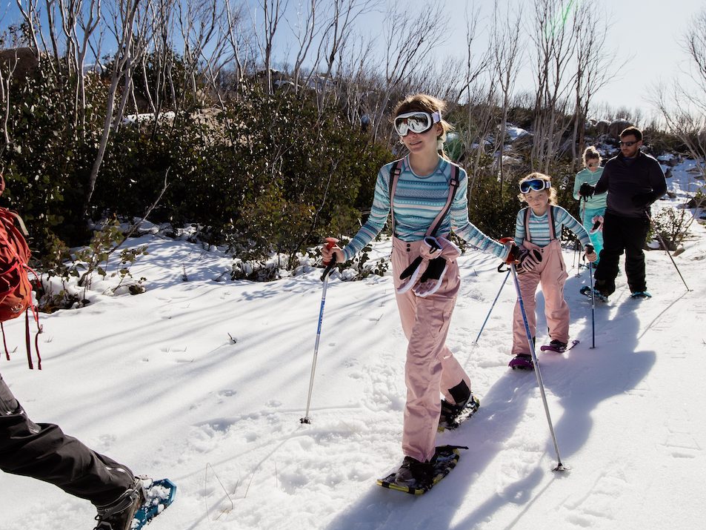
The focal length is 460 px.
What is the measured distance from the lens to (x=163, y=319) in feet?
15.0

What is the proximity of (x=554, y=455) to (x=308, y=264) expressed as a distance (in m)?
4.95

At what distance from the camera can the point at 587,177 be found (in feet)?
22.4

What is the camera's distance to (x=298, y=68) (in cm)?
1096

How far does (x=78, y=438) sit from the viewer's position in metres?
2.71

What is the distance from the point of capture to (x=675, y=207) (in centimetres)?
2220

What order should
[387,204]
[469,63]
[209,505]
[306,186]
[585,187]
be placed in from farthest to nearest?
[469,63] → [306,186] → [585,187] → [387,204] → [209,505]

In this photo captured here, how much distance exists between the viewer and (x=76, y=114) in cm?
691

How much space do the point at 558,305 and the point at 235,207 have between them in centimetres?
493

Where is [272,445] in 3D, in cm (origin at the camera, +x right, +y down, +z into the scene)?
(-46, 103, 268)

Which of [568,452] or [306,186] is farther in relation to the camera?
[306,186]

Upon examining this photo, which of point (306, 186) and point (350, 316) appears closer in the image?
point (350, 316)

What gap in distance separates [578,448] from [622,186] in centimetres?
382

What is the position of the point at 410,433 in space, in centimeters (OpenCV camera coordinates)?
(30, 86, 238)

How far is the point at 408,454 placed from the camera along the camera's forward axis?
2.39 metres

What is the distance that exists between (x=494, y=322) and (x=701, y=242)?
9.41 m

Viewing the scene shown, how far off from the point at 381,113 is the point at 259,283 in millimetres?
7438

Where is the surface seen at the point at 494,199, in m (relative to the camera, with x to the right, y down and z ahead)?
(3.18, -1.48, 10.28)

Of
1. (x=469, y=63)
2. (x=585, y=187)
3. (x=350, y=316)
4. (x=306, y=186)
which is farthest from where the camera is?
(x=469, y=63)

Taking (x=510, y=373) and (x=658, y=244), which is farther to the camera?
(x=658, y=244)

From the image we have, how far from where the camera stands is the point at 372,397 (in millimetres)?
3281

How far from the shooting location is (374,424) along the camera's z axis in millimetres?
2932

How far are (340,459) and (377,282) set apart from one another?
3.98 m
